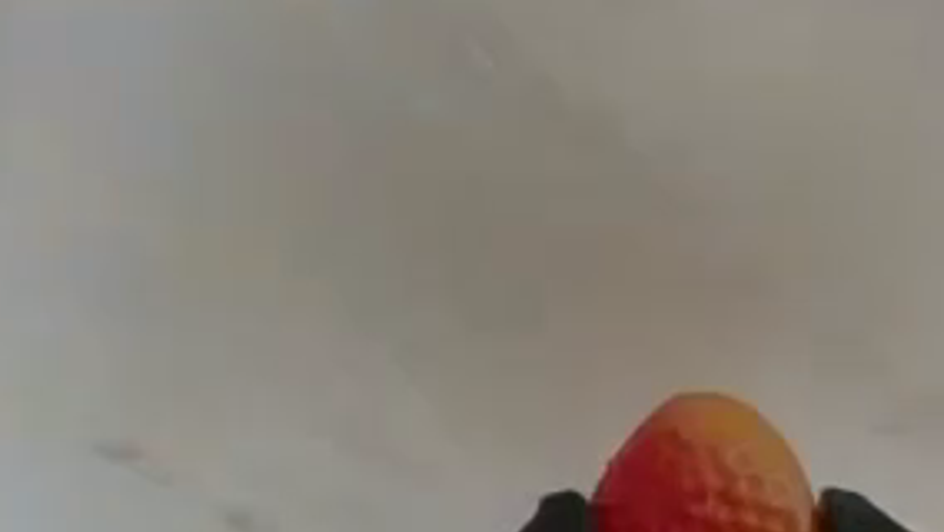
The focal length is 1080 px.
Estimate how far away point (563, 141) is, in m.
0.12
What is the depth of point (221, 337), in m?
0.13
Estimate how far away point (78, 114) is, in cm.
11.7
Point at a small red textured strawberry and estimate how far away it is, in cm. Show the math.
Position in the image: (706, 523)
Edge pixels: (596, 528), (816, 528)
Apparent span = 816 - 596 = 220 px
True span ≈ 2.0 cm
Distance = focal length * true span / apparent span = 1080 * 2.0 / 220 = 9.8 cm
